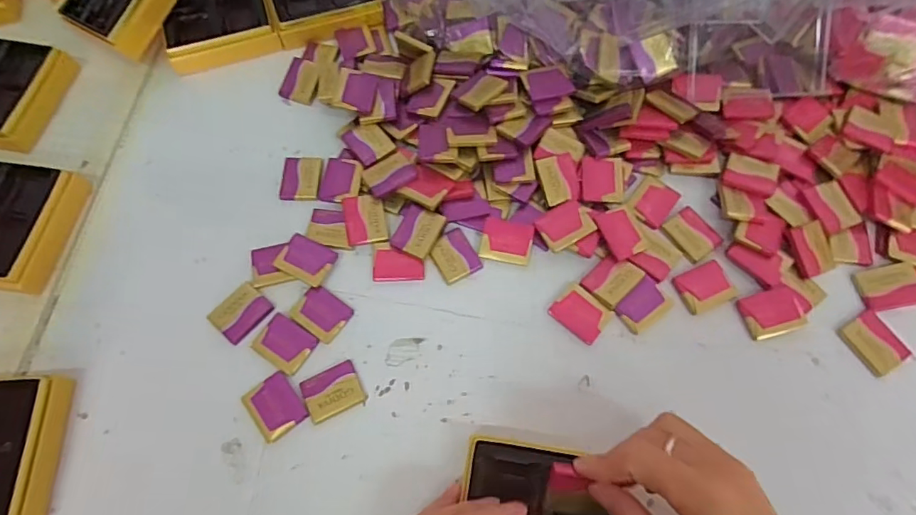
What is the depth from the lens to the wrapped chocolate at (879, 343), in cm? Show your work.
Edge pixels: (852, 318), (897, 367)
Physical span parallel to the image plane ≈ 4.8 cm
Apparent span = sqrt((897 - 852)^2 + (367 - 318)^2) = 67 px
Focal length ≈ 510 px
Distance = focal length * physical span / apparent span = 510 * 4.8 / 67 = 36.5 cm
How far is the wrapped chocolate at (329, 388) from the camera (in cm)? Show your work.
Edge pixels: (305, 404), (360, 378)
Physical span parallel to the image plane ≈ 4.3 cm
Apparent span = sqrt((360 - 305)^2 + (404 - 378)^2) = 61 px
Distance = focal length * physical span / apparent span = 510 * 4.3 / 61 = 36.0 cm
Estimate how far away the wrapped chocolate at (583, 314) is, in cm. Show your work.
Edge pixels: (556, 298), (600, 333)
Physical span parallel to the image plane ≈ 4.2 cm
Apparent span = sqrt((600 - 556)^2 + (333 - 298)^2) = 56 px
Distance = focal length * physical span / apparent span = 510 * 4.2 / 56 = 38.2 cm
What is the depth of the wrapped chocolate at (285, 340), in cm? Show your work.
Edge pixels: (264, 327), (306, 360)
Physical span parallel to the image plane ≈ 3.9 cm
Apparent span = sqrt((306 - 264)^2 + (360 - 327)^2) = 53 px
Distance = focal length * physical span / apparent span = 510 * 3.9 / 53 = 37.5 cm
